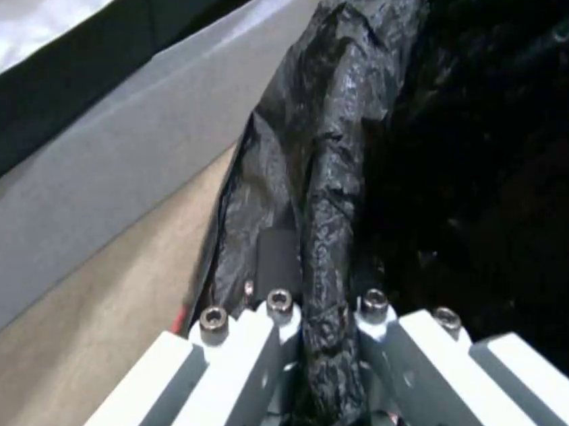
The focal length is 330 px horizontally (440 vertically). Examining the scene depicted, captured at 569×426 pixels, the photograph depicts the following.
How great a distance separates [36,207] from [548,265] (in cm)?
51.0

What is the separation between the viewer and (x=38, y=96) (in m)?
0.340

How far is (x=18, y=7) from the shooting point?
261 mm

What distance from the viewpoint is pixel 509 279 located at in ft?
0.702

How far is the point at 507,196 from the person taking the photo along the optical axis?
20.4 cm

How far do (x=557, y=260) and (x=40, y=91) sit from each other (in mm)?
457

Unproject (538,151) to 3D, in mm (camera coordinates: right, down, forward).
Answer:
(143, -26, 189)

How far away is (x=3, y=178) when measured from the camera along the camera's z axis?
14.03 inches

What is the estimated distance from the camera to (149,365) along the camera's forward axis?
0.241ft

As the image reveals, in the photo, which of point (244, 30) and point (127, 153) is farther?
point (244, 30)

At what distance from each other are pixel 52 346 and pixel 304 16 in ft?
2.086

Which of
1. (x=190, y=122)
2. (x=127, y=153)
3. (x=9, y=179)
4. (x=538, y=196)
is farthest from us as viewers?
(x=190, y=122)

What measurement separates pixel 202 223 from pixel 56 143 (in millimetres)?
237

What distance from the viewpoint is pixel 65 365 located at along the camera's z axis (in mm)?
426

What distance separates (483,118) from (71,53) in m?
0.395

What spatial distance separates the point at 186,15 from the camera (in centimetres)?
49.3

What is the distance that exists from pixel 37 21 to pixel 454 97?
0.330 metres

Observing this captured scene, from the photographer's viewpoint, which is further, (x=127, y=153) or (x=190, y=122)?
(x=190, y=122)

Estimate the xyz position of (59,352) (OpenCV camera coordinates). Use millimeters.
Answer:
(-304, 142, 433)

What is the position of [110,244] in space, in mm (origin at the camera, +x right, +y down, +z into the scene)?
(-281, 38, 525)

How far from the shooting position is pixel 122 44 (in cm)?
42.0

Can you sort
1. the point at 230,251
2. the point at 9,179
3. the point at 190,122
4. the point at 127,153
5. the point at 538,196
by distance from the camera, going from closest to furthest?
the point at 230,251
the point at 538,196
the point at 9,179
the point at 127,153
the point at 190,122

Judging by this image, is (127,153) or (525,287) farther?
(127,153)
